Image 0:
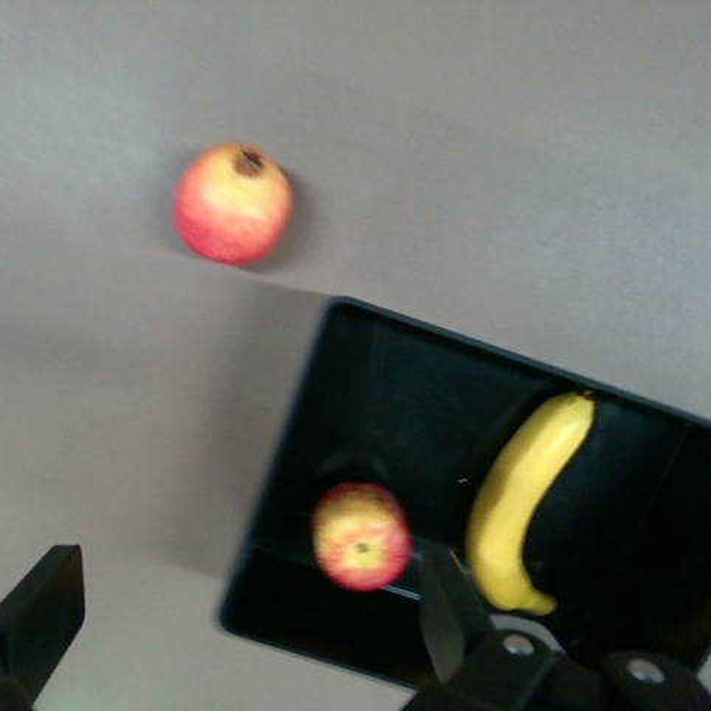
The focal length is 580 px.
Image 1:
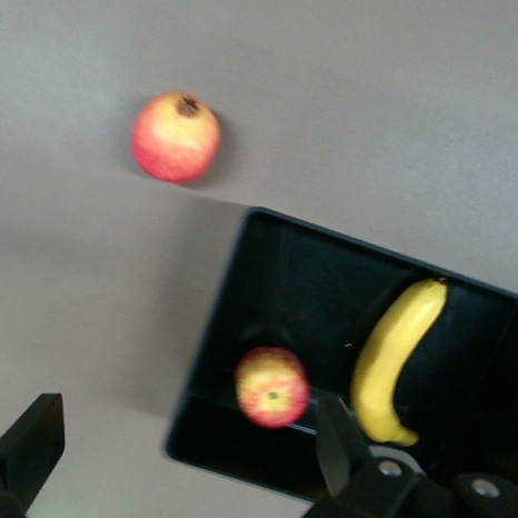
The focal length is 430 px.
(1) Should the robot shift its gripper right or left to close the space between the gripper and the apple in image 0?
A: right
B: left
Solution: B
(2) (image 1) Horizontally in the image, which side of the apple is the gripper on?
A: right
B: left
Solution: A
